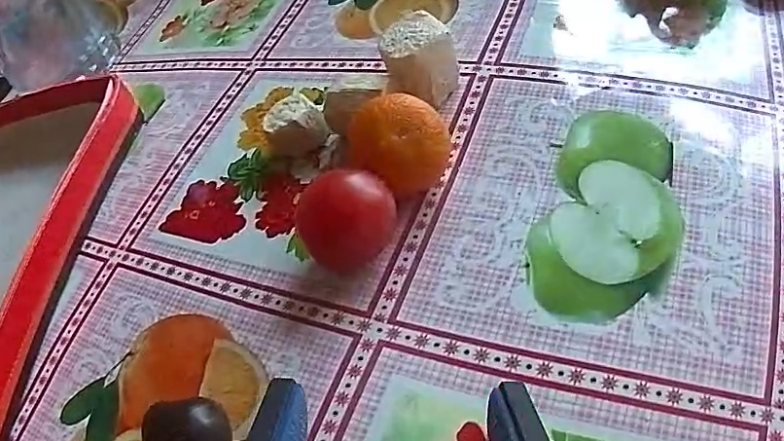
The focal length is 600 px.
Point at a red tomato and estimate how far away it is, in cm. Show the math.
Position in the image: (344, 219)
Edges: (309, 250), (382, 181)
Span in pixels = sqrt((382 - 309)^2 + (250 - 181)^2) = 100 px
True span ≈ 3.2 cm
Distance from the camera = focal length * true span / span in pixels = 600 * 3.2 / 100 = 19.2 cm
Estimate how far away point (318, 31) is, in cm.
29.5
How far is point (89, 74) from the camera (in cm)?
33.6
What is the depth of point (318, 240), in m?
0.187
